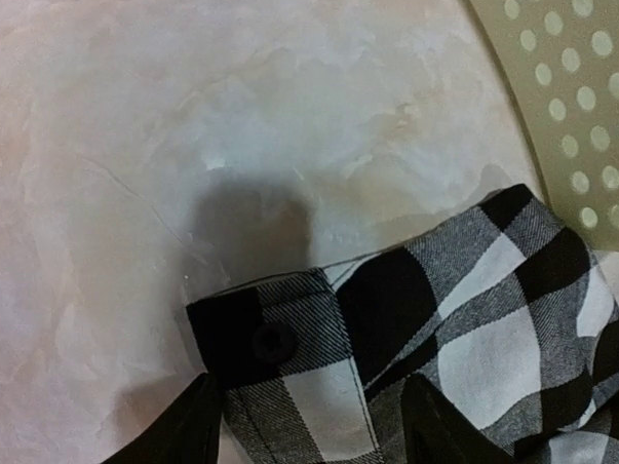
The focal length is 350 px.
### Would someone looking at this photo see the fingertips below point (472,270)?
Yes.

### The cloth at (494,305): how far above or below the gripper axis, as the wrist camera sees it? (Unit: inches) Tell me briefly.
Around 0.6 inches up, I think.

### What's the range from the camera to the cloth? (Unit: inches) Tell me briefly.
4.1 inches or so.

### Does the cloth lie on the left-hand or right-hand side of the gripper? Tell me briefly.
Confirmed: right.

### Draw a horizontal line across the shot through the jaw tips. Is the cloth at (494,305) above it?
Yes.

